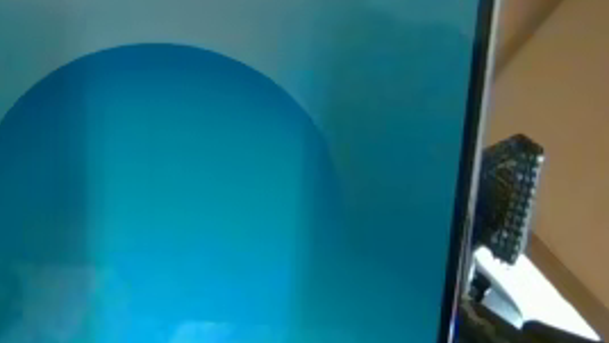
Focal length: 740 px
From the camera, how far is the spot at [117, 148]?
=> I'd say 8.1 cm.
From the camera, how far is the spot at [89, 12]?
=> I'd say 7.4 cm.
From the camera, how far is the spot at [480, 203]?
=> I'd say 42.3 cm.
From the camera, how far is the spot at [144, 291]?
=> I'd say 8.9 cm.
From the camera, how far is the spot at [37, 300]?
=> I'd say 8.7 cm.
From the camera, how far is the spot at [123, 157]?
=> I'd say 8.1 cm.
